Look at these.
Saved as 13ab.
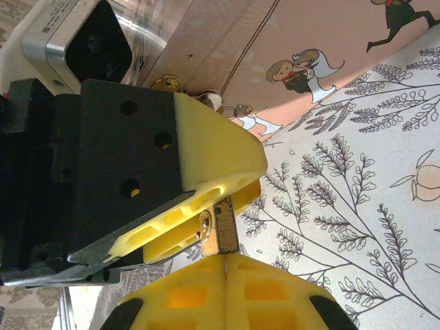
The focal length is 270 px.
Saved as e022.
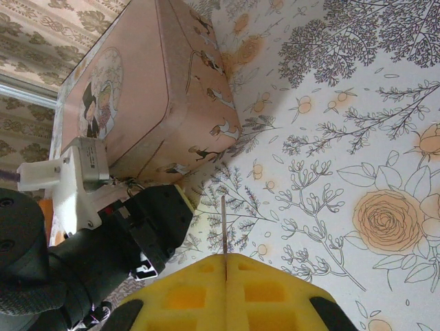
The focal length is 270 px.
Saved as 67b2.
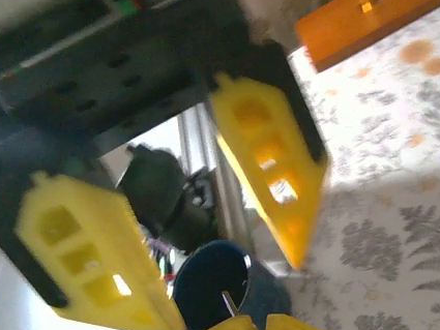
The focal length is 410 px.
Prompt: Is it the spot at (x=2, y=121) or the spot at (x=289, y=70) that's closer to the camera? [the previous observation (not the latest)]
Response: The spot at (x=289, y=70) is closest.

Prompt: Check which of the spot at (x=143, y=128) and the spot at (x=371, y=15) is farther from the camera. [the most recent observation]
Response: Farther: the spot at (x=371, y=15)

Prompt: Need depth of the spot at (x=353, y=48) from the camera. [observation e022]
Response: 20.3 centimetres.

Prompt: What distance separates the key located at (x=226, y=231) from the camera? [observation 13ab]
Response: I'd estimate 9.4 centimetres.

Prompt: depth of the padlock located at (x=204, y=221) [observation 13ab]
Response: The depth is 10.3 centimetres.

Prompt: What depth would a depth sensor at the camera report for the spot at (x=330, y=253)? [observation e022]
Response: Its depth is about 18.9 centimetres.

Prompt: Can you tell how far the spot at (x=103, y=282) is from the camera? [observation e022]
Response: Somewhere near 19.6 centimetres.

